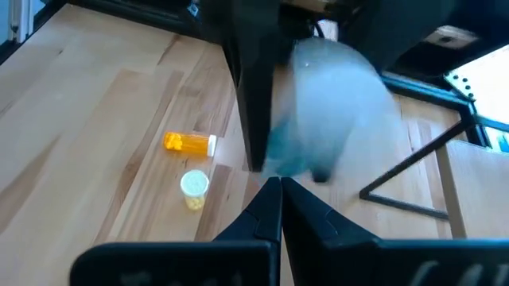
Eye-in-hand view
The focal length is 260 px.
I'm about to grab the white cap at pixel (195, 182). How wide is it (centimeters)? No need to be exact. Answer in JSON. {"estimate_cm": 3}
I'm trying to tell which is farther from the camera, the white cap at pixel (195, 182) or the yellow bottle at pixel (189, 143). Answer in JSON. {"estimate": "yellow bottle"}
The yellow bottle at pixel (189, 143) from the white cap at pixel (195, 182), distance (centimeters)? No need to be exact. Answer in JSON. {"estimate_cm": 9}
